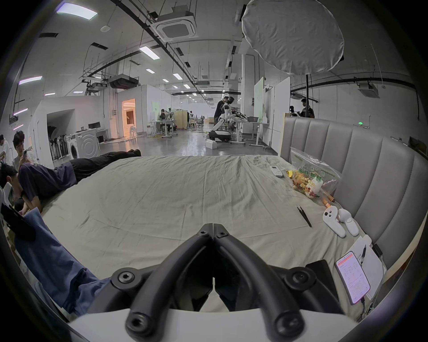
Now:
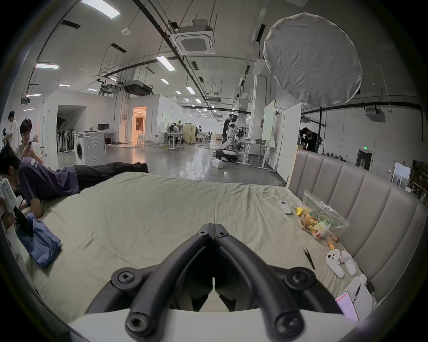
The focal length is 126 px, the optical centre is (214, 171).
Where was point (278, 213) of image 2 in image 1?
[268, 176]
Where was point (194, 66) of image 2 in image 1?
[178, 52]
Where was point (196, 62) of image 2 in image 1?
[181, 48]
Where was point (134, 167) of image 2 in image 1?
[128, 154]
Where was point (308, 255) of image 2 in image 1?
[303, 212]
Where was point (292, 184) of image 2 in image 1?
[283, 151]
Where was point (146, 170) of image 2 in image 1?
[140, 155]
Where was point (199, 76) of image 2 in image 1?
[185, 61]
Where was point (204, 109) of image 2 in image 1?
[194, 94]
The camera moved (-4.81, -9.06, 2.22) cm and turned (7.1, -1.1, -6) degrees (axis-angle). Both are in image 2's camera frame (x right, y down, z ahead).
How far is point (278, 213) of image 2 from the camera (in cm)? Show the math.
Same point in image 1: (268, 176)
Lens distortion: too large to triangulate
Depth: about 61.2 cm
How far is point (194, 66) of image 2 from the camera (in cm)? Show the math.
Same point in image 1: (178, 52)
Lens distortion: too large to triangulate
Depth: about 538.4 cm
